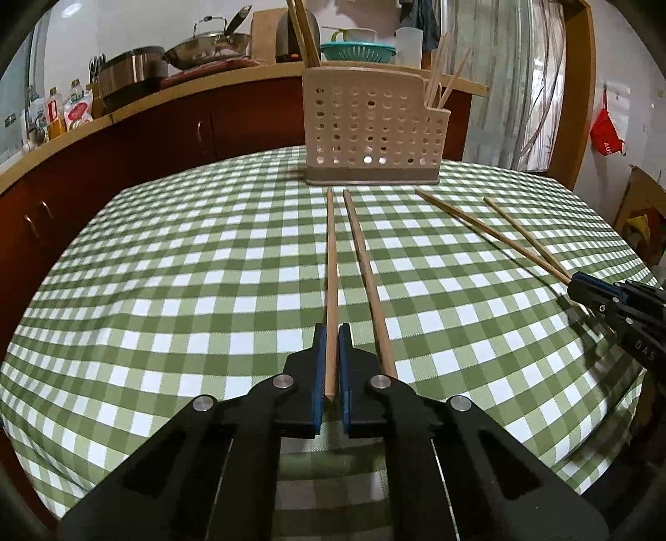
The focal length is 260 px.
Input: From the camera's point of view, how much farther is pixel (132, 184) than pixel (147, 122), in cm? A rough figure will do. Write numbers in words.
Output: Twelve centimetres.
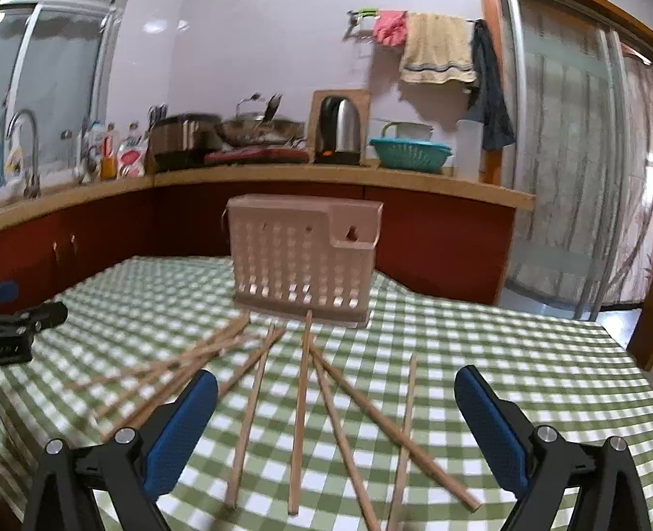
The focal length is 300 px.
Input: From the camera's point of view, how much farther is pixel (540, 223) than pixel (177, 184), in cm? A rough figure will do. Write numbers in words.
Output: Thirty-nine centimetres.
